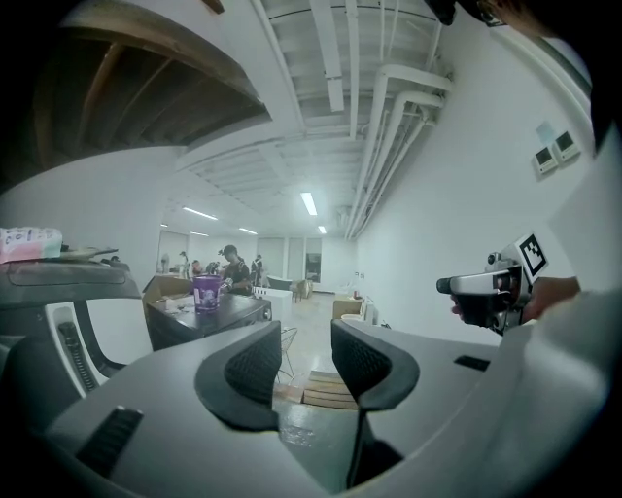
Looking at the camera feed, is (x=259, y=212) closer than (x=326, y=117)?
No

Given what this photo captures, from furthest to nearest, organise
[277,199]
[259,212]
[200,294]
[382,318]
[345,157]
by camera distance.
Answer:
1. [259,212]
2. [277,199]
3. [382,318]
4. [345,157]
5. [200,294]

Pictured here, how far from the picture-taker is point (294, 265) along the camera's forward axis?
4841mm

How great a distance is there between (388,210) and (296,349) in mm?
2668

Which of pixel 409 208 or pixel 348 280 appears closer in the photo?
pixel 409 208

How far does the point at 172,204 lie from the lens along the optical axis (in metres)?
3.093

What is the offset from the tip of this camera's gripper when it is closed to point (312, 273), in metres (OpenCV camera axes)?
(0.184, 0.714, 4.704)

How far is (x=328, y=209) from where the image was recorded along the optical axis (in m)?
3.792

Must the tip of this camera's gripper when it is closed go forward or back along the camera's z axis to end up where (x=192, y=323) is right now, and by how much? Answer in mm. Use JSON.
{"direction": "forward", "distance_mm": 377}

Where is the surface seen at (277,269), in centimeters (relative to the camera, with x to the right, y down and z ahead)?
(-99.3, 65.4, 490.7)

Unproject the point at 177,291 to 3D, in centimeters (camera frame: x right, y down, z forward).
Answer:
(-117.0, 36.8, 104.9)

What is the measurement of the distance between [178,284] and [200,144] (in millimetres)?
1536

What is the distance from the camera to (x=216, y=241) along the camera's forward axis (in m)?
4.728

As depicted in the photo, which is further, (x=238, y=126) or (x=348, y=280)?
(x=348, y=280)

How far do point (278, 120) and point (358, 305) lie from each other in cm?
318.1

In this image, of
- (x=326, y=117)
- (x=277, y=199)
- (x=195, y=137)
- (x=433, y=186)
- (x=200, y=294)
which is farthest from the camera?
(x=277, y=199)

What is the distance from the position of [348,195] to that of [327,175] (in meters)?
0.845

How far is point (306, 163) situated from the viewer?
2023 millimetres

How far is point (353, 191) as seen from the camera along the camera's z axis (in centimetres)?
273.3

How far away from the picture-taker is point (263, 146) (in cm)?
139.7

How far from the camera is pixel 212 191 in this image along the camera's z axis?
274.8 centimetres

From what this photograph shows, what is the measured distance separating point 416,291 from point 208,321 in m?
1.653

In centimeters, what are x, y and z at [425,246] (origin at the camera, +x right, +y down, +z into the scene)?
(107.3, -3.8, 111.7)

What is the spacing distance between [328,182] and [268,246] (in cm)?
321.7

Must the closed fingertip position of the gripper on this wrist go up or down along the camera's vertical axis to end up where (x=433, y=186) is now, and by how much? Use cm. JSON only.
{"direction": "up", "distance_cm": 58.1}

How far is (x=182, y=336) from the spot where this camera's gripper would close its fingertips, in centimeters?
68.5

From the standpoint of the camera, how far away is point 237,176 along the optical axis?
2319mm
